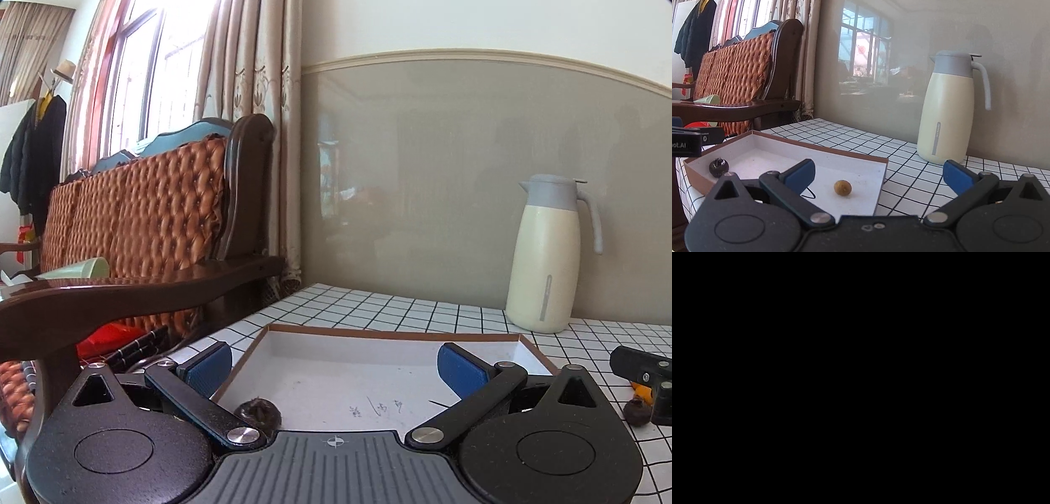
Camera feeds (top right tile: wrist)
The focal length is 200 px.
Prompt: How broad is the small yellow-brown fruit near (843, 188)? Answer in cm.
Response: 2.9 cm

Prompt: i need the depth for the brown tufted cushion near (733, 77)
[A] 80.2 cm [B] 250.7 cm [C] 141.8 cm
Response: [A] 80.2 cm

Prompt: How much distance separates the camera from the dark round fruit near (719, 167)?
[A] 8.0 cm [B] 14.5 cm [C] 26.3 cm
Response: [C] 26.3 cm

